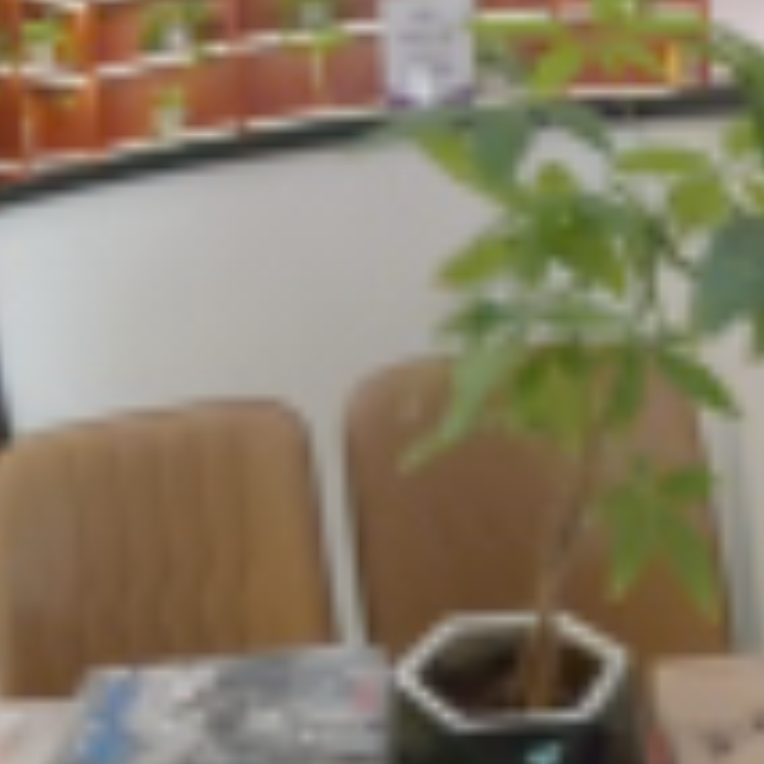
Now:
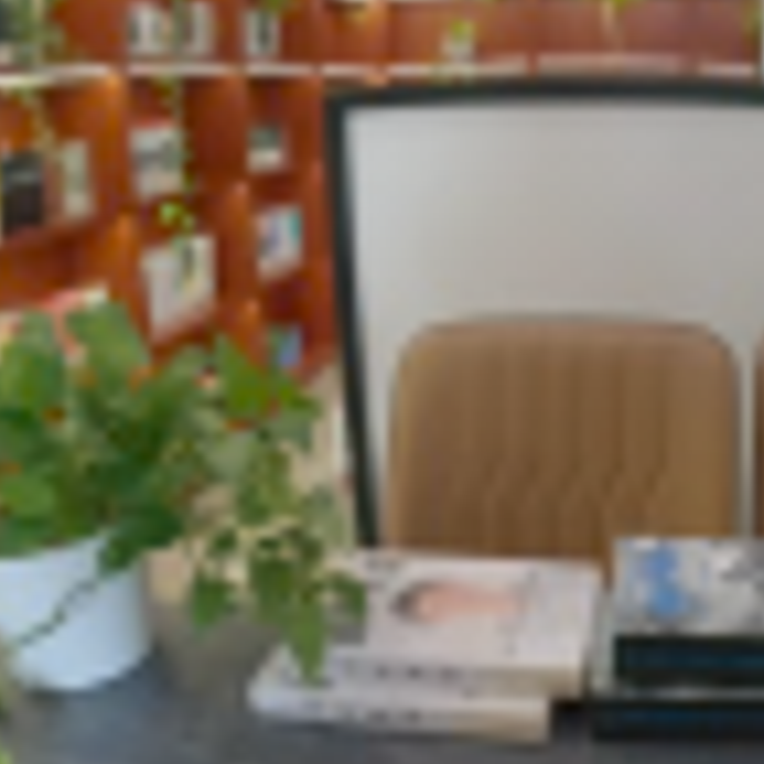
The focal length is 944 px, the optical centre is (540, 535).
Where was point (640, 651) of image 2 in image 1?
out of view
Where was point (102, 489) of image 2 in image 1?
out of view
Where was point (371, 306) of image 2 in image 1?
[16, 415]
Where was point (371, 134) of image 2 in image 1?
out of view
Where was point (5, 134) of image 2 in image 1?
out of view
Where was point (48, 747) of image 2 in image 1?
out of view
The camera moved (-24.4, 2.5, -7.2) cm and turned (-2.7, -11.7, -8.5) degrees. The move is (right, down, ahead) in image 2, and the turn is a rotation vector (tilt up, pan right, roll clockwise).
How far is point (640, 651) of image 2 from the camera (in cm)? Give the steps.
Same point in image 1: out of view, so can't triangulate
Depth by eye ≈ 59.1 cm
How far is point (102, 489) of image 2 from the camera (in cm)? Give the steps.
Same point in image 1: out of view, so can't triangulate
Depth by eye ≈ 60.9 cm
